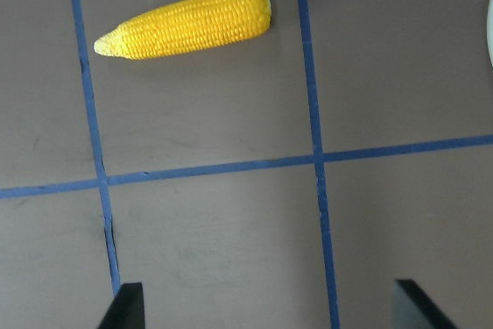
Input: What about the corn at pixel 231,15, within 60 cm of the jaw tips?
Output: Yep
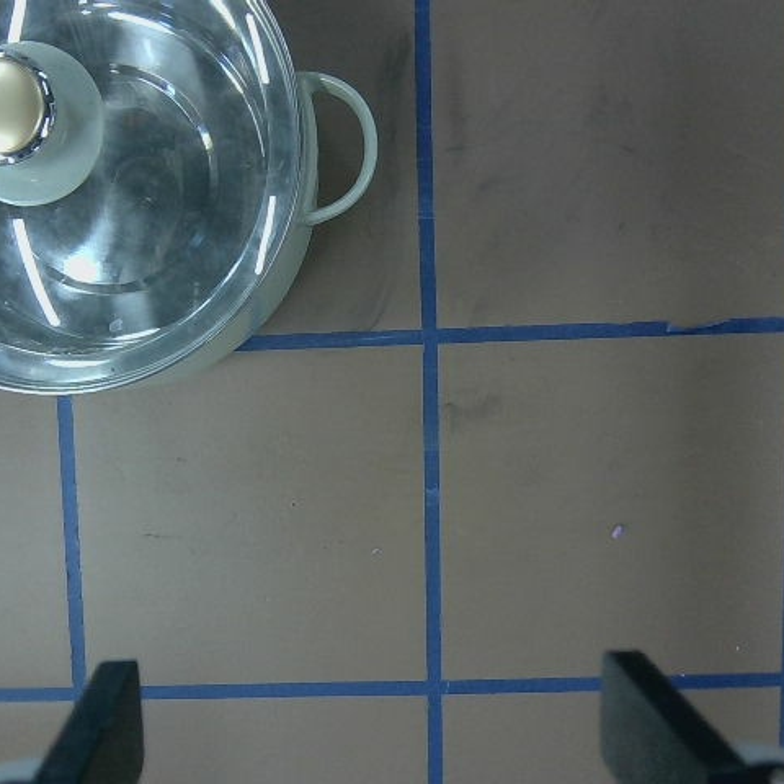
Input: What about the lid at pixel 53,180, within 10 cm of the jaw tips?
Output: Nope
